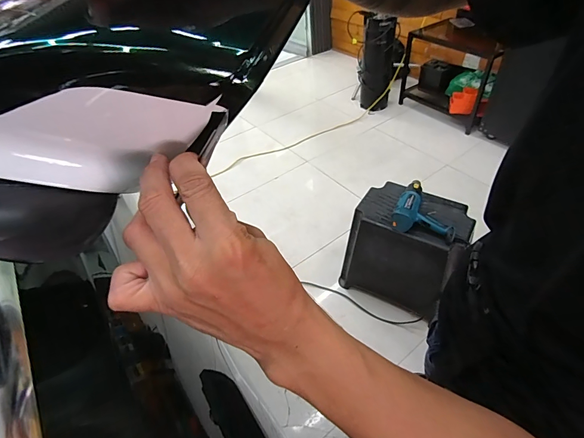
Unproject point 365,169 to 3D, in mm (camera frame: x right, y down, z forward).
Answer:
(453, -299, 2049)

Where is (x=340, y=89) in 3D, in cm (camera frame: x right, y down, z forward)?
(39.9, -105.1, 275.6)

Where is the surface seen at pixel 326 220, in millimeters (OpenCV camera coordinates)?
(181, 8, 1772)

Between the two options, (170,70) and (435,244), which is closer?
(170,70)

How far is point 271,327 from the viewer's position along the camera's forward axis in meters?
0.20

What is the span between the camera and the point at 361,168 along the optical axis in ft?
6.76

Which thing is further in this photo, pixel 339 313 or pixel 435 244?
pixel 339 313

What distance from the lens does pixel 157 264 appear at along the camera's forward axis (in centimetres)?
18.7

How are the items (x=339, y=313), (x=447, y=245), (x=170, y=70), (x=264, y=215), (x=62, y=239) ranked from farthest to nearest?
1. (x=264, y=215)
2. (x=339, y=313)
3. (x=447, y=245)
4. (x=62, y=239)
5. (x=170, y=70)

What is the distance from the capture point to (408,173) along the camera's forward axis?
1.97m

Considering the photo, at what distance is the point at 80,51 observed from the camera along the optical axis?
15.9cm

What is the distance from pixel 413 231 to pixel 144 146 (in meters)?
1.02

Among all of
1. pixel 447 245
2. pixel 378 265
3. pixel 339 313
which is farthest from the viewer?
pixel 339 313

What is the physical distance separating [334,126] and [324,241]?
41.28 inches

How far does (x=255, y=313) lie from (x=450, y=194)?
71.15 inches

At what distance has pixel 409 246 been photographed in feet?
3.78

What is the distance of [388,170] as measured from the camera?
2021mm

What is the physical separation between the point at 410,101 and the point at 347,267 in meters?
1.56

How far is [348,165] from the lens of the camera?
2090 mm

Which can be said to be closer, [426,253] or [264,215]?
[426,253]

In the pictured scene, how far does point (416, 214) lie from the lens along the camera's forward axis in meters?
1.07

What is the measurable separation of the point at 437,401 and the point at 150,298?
178 mm

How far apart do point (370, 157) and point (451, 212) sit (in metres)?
1.03
